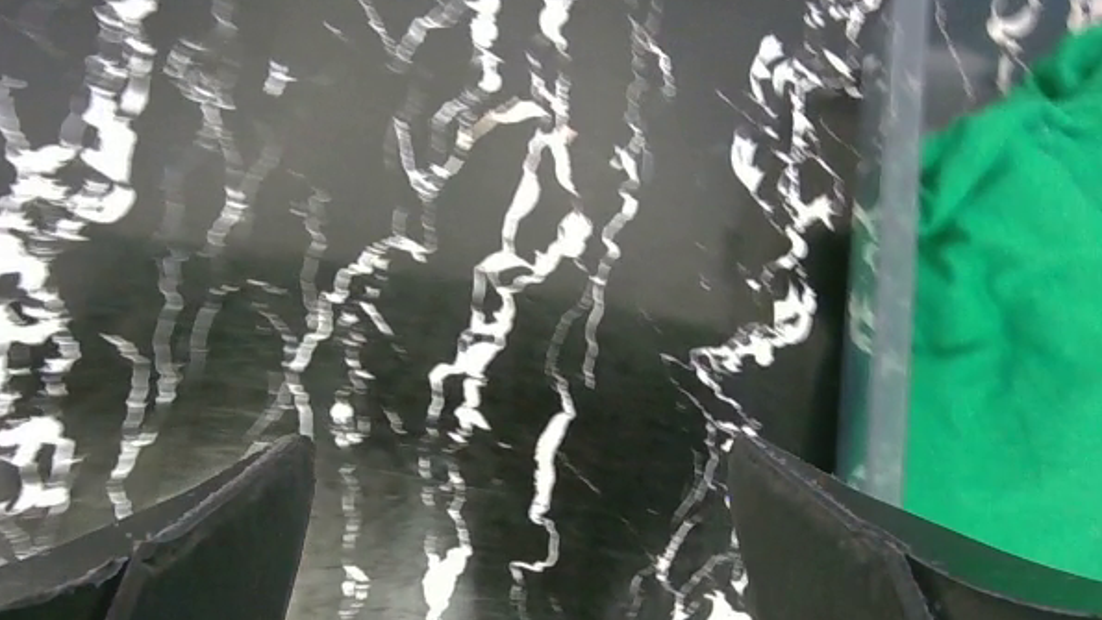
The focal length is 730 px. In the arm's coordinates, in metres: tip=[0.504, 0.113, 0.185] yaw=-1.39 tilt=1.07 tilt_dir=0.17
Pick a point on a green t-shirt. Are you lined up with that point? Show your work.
Green t-shirt: pixel (1019, 335)
Going straight down, the gripper lands at: (519, 484)
Offset right in the image: about 0.194 m
Offset up in the image: about 0.052 m
Image right, in the arm's axes = (cos(yaw), sin(yaw)) = (cos(-1.39), sin(-1.39)) = (0.180, -0.984)
Image up, in the arm's axes = (-sin(yaw), cos(yaw)) = (0.984, 0.180)
Move = offset right * image right + offset up * image up = 0.194 * (0.180, -0.984) + 0.052 * (0.984, 0.180) = (0.086, -0.182) m
Goal = tip + move = (0.504, 0.113) + (0.086, -0.182) = (0.590, -0.069) m
Length of the move = sqrt(0.086^2 + (-0.182)^2) = 0.201 m
Lined up (within 0.02 m)? 0.201 >= 0.02, so no
